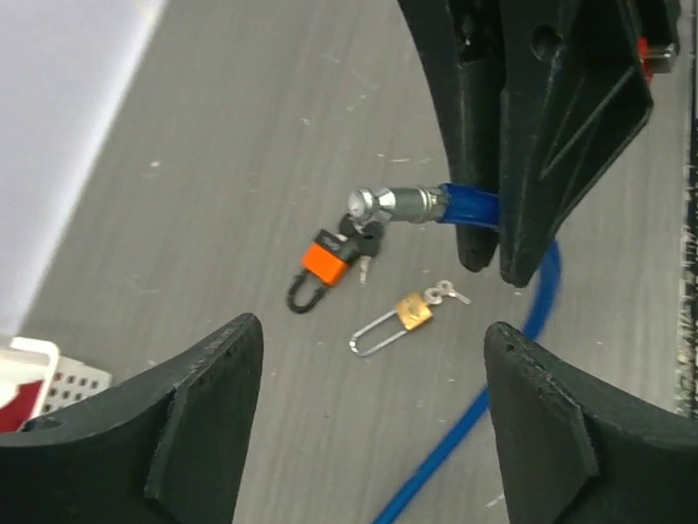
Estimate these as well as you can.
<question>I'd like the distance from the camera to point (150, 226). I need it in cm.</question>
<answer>64.7 cm or so.</answer>
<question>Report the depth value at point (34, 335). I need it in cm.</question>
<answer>Somewhere near 64.8 cm.</answer>
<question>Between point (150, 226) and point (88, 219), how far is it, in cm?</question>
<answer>10.6 cm</answer>
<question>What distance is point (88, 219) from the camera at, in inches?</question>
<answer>Maybe 27.3 in.</answer>
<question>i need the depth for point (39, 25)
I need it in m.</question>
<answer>I'd say 0.675 m.</answer>
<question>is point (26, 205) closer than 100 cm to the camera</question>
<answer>yes</answer>
